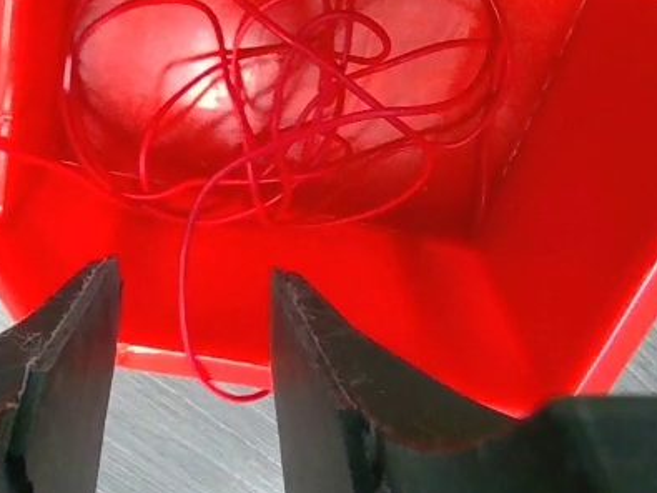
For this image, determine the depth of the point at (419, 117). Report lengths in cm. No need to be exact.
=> The camera is 23 centimeters from the point at (419, 117).
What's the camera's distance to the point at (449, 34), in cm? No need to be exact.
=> 22 centimeters or so.
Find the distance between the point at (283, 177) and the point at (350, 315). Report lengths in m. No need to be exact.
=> 0.05 meters
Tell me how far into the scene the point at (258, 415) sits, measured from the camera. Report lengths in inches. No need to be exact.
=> Roughly 12 inches from the viewpoint.
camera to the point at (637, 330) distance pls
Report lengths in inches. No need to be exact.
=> 7 inches.
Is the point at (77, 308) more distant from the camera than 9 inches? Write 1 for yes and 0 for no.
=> 0
